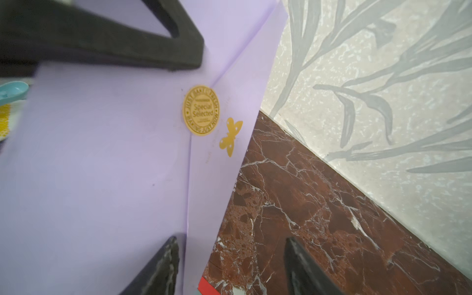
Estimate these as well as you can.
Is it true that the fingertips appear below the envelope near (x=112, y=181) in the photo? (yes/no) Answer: Yes
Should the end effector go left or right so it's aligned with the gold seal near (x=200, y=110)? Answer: Left
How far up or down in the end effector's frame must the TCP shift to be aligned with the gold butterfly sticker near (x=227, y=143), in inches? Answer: 1.7 in up
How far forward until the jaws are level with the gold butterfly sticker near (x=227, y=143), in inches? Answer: 1.2 in
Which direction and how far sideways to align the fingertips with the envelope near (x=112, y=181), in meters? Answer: 0.047 m to the left
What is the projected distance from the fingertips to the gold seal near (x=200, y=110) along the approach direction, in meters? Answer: 0.025 m
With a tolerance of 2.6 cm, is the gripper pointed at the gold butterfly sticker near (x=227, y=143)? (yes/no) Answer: No
